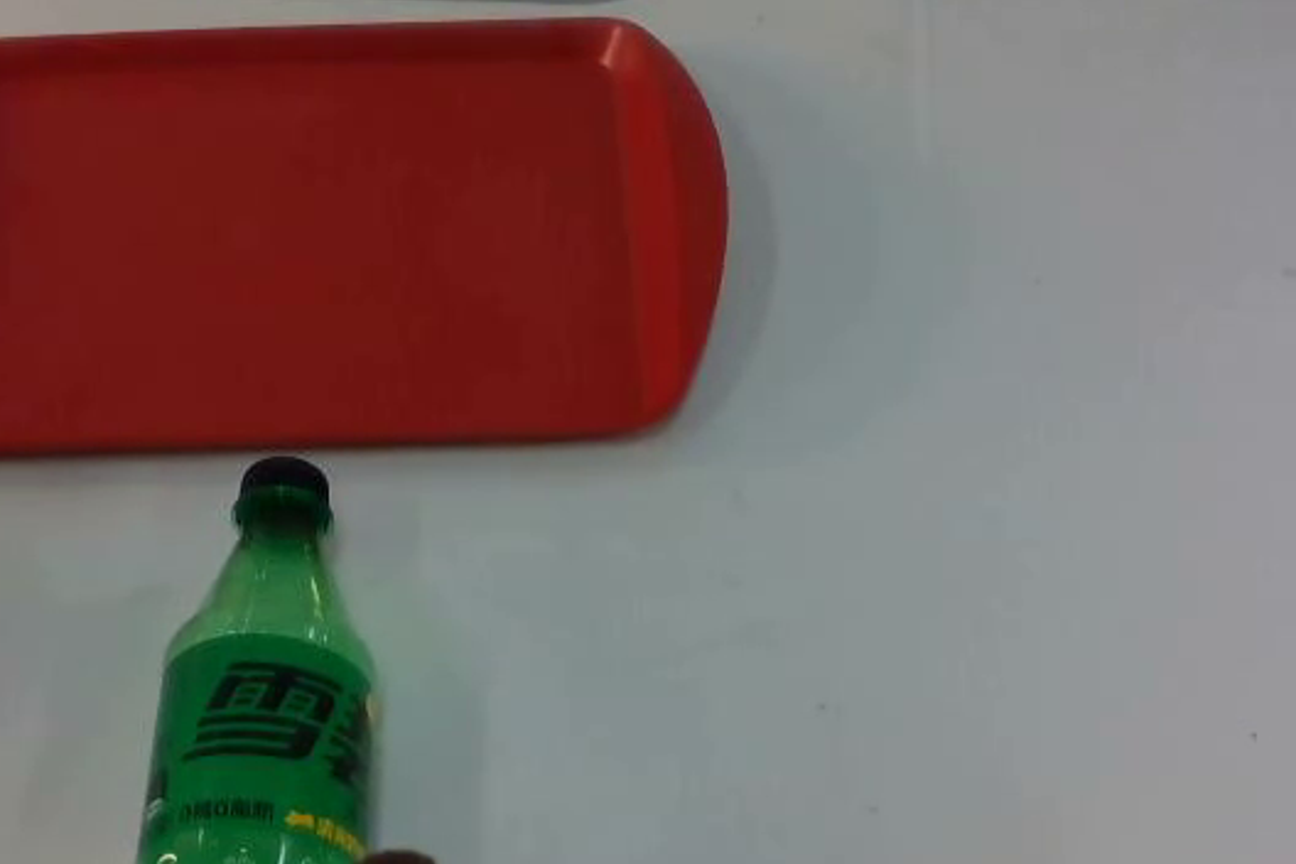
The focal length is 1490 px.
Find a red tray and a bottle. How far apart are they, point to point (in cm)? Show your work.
Red tray: pixel (322, 231), depth ≈ 61.5 cm
Bottle: pixel (256, 801), depth ≈ 37.6 cm
Difference in the image plane ≈ 19.4 cm
Depth difference = 61.5 - 37.6 = 23.9 cm
Straight-line distance = √(difference in the image plane² + depth difference²) = √(19.4² + 23.9²) = 30.8 cm
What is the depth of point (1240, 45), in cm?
67.7
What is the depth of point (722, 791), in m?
0.44
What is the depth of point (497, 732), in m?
0.46
